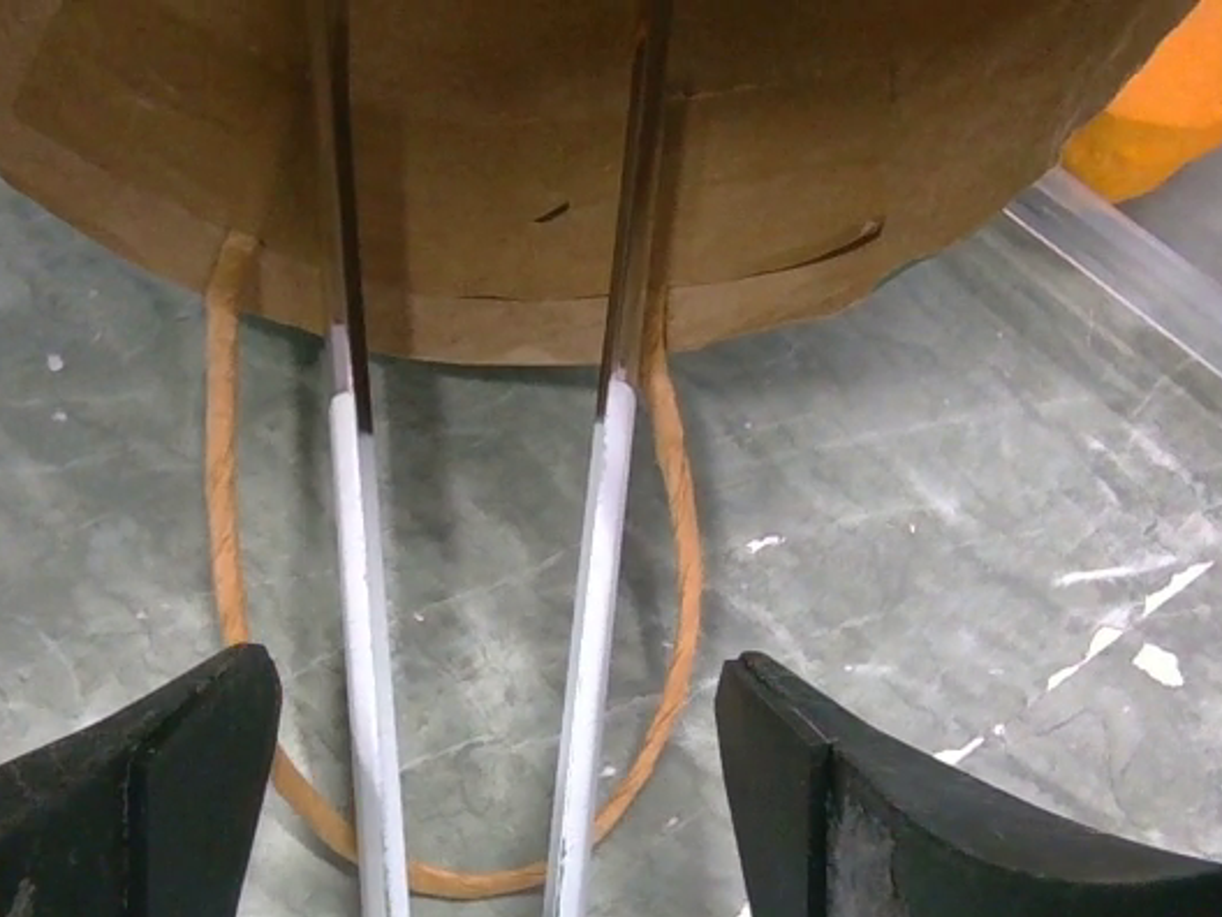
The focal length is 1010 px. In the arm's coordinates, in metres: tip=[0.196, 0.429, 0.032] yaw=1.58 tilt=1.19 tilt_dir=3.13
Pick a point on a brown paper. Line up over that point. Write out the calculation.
Brown paper: at (873, 114)
Spot straight below the gripper: (494, 704)
Error right in the picture ≈ 0.063 m
Error up in the picture ≈ 0.095 m
Picture right, in the arm's axes = (cos(yaw), sin(yaw)) = (cos(1.58), sin(1.58)) = (-0.009, 1.000)
Picture up, in the arm's axes = (-sin(yaw), cos(yaw)) = (-1.000, -0.009)
Move = error right * picture right + error up * picture up = 0.063 * (-0.009, 1.000) + 0.095 * (-1.000, -0.009) = (-0.096, 0.062) m
Goal = tip + move = (0.196, 0.429) + (-0.096, 0.062) = (0.100, 0.491) m
Distance to move = sqrt((-0.096)^2 + 0.062^2) = 0.114 m
Lined up already (within 0.02 m)? 0.114 >= 0.02, so no
